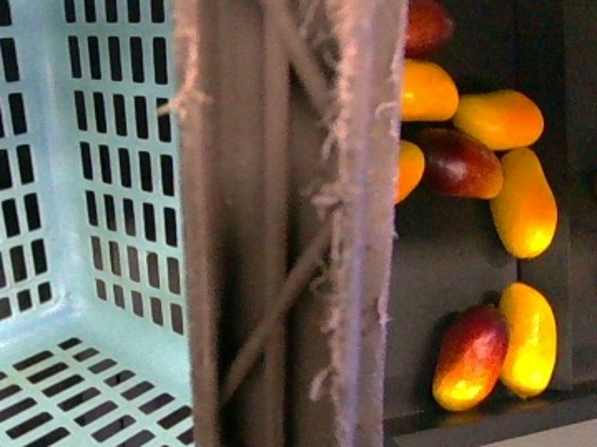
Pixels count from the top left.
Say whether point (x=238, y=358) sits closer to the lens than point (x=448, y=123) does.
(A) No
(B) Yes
(B) Yes
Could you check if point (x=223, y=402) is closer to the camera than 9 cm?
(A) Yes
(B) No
(A) Yes
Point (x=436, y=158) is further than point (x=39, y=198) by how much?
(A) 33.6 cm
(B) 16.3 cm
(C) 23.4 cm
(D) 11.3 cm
(A) 33.6 cm
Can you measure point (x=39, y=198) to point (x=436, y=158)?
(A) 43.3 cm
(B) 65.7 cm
(A) 43.3 cm
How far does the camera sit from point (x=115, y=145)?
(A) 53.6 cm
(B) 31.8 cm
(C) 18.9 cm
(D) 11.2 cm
(B) 31.8 cm
